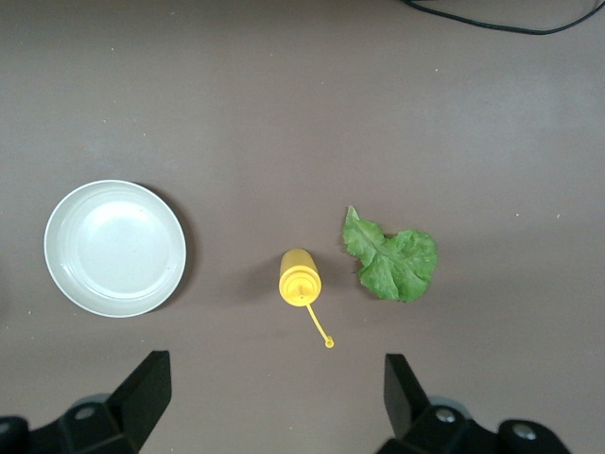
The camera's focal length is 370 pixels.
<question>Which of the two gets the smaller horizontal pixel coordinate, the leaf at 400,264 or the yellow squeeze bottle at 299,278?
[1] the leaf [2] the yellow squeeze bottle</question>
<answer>2</answer>
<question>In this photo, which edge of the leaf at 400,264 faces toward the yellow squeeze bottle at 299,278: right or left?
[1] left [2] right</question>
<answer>1</answer>
